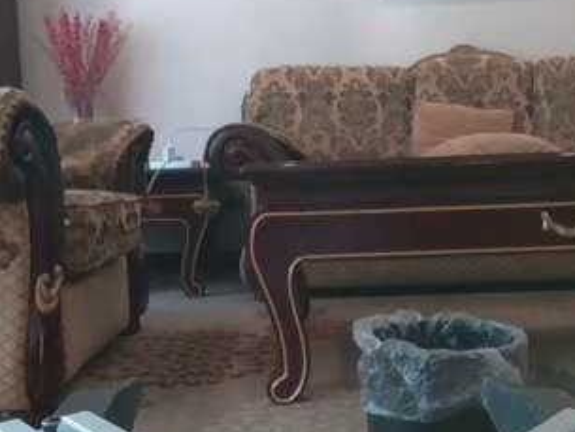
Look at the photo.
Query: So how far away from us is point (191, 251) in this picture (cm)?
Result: 289.8 centimetres.
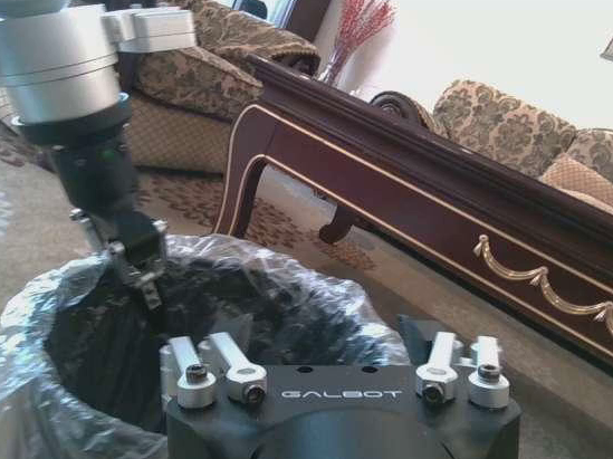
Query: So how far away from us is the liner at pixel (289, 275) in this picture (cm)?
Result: 36.8 centimetres.
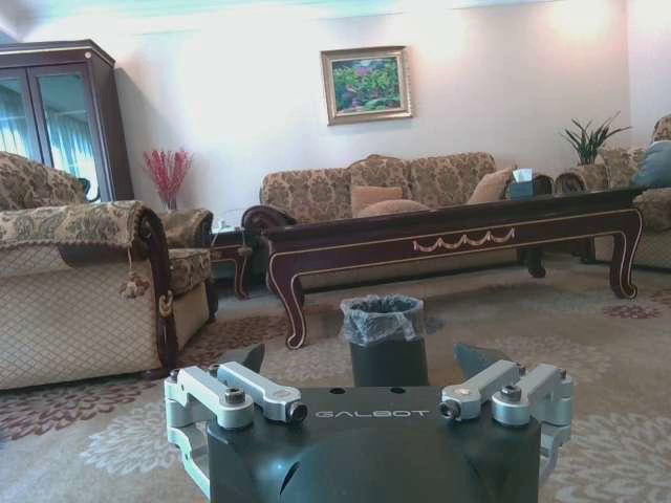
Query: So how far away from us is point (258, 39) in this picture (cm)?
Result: 368.0 centimetres.
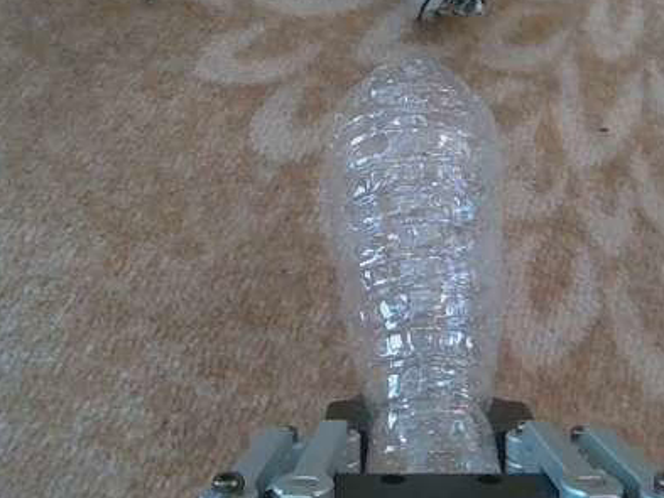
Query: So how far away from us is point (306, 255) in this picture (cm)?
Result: 26.3 centimetres.
